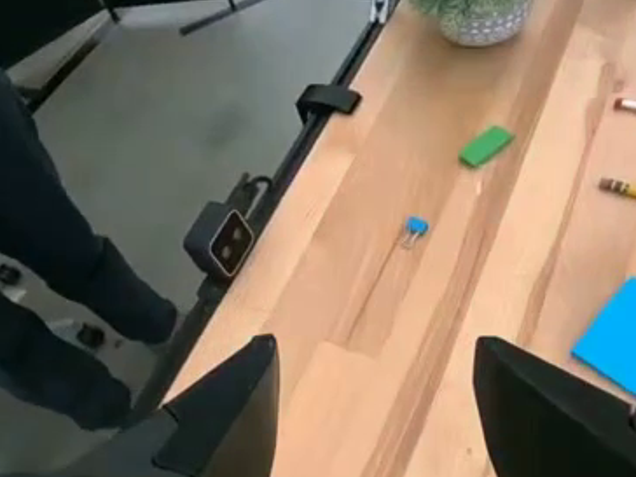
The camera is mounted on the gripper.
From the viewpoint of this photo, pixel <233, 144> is 188 cm away.
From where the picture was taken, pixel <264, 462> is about 9 cm away.
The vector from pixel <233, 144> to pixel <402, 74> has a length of 137 cm.
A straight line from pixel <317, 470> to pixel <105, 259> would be 89 cm long.
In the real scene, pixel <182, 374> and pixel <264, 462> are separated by 36 cm, point to point.
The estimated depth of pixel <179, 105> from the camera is 207 cm.
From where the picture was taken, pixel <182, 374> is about 43 cm away.
